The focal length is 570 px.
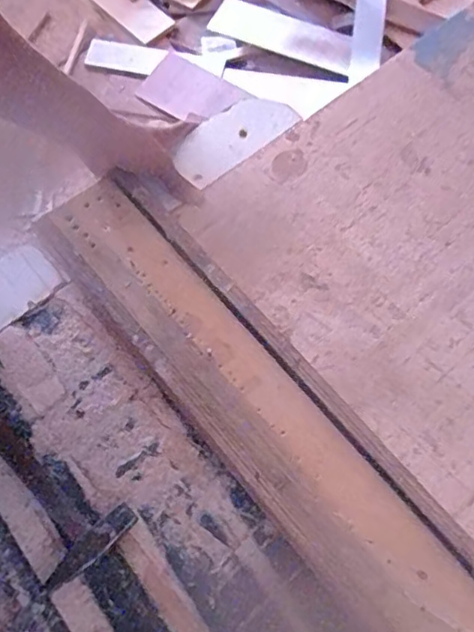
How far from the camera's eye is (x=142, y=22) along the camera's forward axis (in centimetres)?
170.9

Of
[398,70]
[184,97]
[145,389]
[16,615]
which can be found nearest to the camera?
[16,615]

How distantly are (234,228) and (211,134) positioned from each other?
0.129 metres

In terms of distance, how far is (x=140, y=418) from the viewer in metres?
0.546

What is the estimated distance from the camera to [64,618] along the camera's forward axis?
468 millimetres

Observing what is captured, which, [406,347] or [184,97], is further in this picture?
[184,97]

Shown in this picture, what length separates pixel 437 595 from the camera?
48.3 centimetres

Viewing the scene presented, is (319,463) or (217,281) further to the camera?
(217,281)

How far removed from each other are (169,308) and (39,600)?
295 mm

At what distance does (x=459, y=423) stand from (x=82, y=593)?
390 mm

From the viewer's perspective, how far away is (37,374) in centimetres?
55.3

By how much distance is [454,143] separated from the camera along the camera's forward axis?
2.265 feet

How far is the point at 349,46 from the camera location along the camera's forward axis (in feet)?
5.209

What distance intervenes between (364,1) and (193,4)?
48.1cm

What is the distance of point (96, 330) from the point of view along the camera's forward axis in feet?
1.888

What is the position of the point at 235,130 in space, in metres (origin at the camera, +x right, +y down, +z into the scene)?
(-0.004, -0.222, 0.695)

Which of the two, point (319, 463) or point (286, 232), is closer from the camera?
point (319, 463)

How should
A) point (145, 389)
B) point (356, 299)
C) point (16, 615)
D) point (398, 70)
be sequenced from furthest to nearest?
point (398, 70) → point (356, 299) → point (145, 389) → point (16, 615)

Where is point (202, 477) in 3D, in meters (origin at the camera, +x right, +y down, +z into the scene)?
(-0.033, 0.154, 0.527)

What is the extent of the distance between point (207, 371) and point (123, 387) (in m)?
0.086

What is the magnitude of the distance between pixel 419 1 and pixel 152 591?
1.596 meters

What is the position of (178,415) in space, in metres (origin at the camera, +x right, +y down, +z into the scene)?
(-0.058, 0.098, 0.547)

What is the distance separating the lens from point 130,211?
24.17 inches
